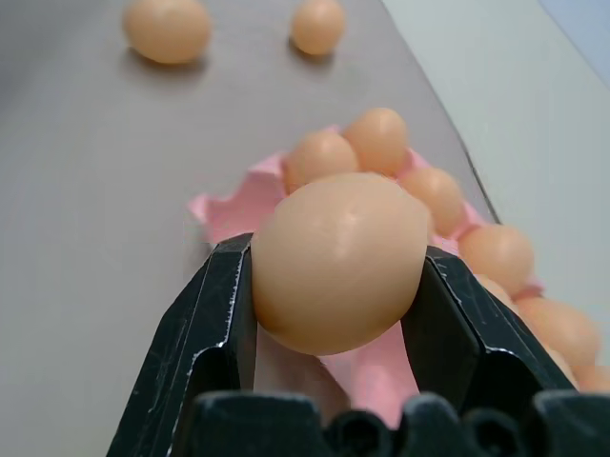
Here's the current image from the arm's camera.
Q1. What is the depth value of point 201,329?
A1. 2.5 in

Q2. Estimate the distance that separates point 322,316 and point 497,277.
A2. 6.1 in

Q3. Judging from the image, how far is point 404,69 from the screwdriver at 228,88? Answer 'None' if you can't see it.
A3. None

